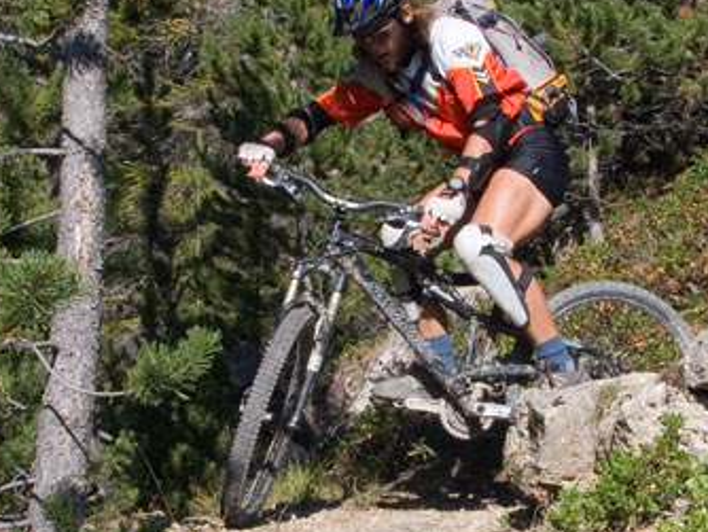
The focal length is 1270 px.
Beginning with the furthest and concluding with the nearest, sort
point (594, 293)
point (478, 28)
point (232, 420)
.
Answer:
point (232, 420), point (594, 293), point (478, 28)

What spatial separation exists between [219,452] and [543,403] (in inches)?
185

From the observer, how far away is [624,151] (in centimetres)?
1637

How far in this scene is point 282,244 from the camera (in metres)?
10.4

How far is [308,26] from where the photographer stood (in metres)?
10.2

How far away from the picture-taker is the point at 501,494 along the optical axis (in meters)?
7.23

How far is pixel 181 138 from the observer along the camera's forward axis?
14.4 m

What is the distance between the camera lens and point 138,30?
1121cm

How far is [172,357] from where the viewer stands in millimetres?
5971

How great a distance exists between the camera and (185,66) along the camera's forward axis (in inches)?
534

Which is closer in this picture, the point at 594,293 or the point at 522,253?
the point at 594,293

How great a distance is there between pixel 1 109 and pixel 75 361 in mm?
2200

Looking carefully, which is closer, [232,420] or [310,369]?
[310,369]

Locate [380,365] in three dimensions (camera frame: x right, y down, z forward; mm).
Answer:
(185, 698, 8838)

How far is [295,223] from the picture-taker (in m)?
10.7

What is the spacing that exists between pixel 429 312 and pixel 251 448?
1.18 m

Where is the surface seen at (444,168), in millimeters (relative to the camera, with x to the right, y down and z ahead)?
(884, -956, 12485)

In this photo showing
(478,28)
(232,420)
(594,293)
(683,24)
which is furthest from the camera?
(683,24)

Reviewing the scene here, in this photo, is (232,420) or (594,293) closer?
(594,293)

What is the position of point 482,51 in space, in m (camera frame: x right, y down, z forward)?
(0.58, -0.97, 5.80)

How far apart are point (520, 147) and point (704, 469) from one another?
1.75 metres

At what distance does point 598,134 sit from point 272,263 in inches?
220

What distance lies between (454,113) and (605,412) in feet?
5.35
